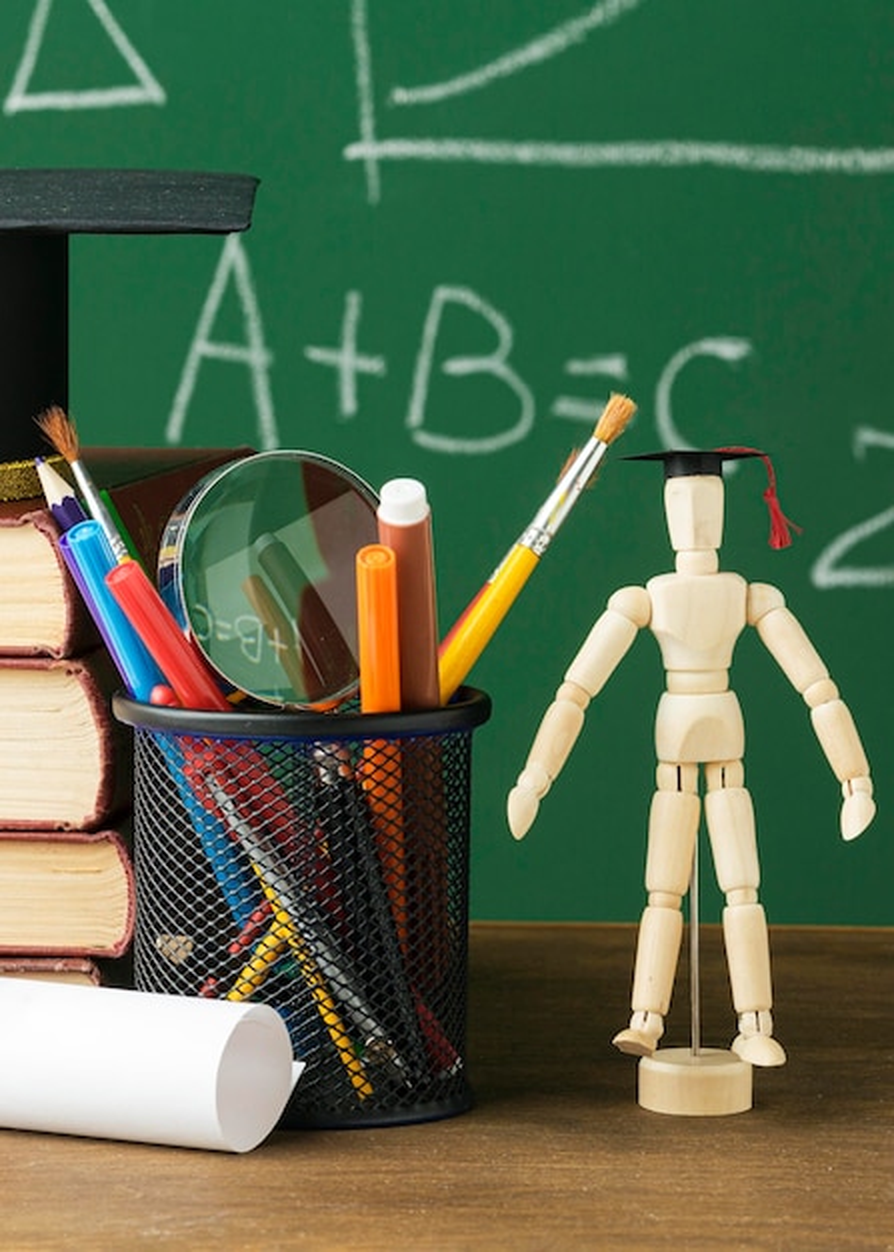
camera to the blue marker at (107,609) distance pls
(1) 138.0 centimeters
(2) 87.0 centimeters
2
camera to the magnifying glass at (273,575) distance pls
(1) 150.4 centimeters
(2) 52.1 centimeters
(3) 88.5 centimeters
3
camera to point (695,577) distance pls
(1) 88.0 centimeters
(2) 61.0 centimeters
1
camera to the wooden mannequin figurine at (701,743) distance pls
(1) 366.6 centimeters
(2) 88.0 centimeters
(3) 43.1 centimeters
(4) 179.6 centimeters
2
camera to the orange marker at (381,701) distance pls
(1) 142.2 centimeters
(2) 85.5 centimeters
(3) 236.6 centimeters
2
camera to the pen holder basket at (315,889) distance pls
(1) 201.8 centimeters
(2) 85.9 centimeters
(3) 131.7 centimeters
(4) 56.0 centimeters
2
